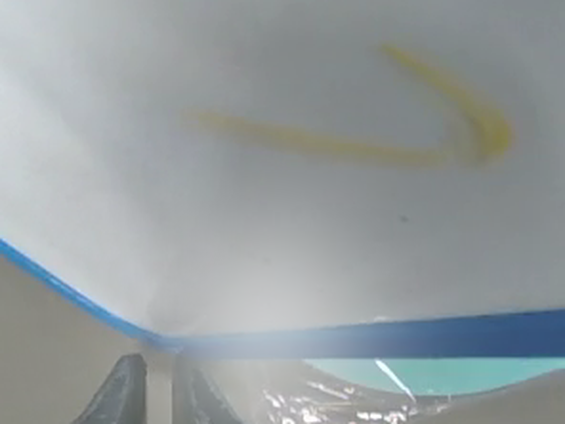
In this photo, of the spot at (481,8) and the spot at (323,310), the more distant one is the spot at (323,310).
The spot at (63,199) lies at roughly 13.7 centimeters from the camera.
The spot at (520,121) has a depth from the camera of 11.3 centimeters.
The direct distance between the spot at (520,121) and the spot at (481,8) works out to 1.7 centimeters.
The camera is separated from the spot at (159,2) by 11.8 centimeters.
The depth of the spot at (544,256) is 12.1 centimeters.
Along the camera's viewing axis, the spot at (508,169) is 11.6 centimeters out.
